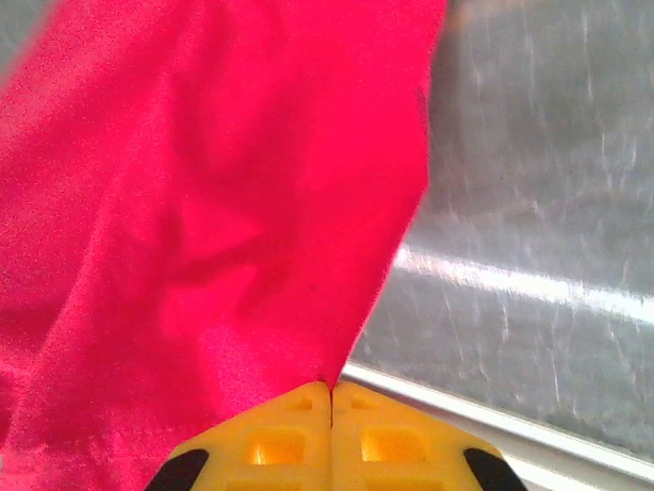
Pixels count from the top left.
which one is more distant the spot at (438, 451) or the spot at (637, 460)
Answer in a sentence.
My answer is the spot at (637, 460).
Please compute the straight-line distance between the spot at (499, 260) and the spot at (637, 460). I need it in centimetres. Tell me briefly.
Roughly 11.0cm.
What's the z-distance of the spot at (406, 158) from the camera (centimetres)? Answer in a sentence.
The depth is 18.9cm.
Work out how far the spot at (143, 140) is from the spot at (406, 158). I need it in centimetres. Answer in a sentence.
That's roughly 13.6cm.
How far from the camera would you say the spot at (61, 225) is (centimetres)? Answer in a sentence.
Its depth is about 25.4cm.
How far off is the spot at (499, 260) from whoever took this picture (centimetres)? Tell me briefly.
About 18.9cm.
Work out how far the spot at (413, 202) is from the spot at (61, 225). I need it in centimetres. Tell me briefly.
Estimated: 21.2cm.
how far away is the spot at (413, 202) from the camera in this shot
I need it in centimetres. Answer in a sentence.
The depth is 19.2cm.
